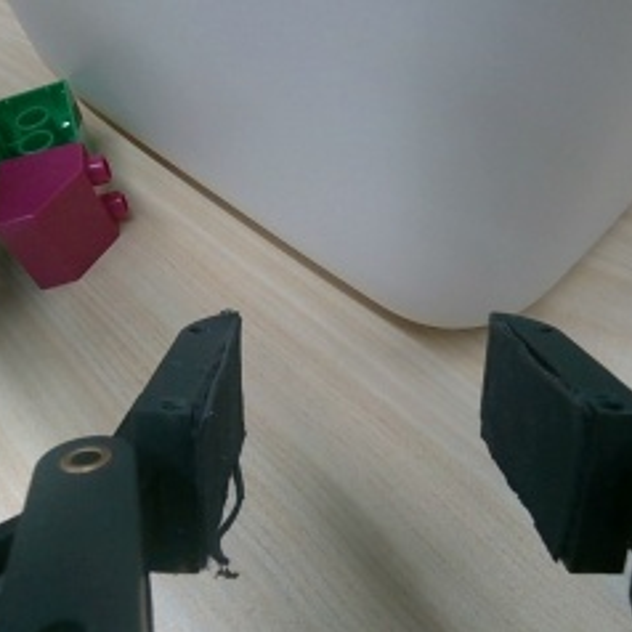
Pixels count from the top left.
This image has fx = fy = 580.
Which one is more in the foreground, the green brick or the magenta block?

magenta block

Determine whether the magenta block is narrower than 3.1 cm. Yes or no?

no

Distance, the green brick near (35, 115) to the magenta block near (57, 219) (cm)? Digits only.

6.8

